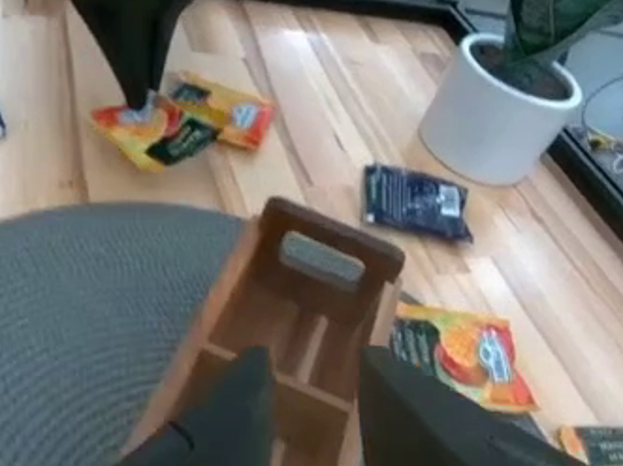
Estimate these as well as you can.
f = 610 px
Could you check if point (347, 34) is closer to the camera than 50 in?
Yes

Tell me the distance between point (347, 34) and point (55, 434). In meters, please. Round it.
Approximately 0.47 m.

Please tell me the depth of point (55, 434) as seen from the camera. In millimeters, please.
I'd say 238 mm.

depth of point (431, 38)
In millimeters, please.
Roughly 644 mm from the viewpoint.

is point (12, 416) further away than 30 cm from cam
No

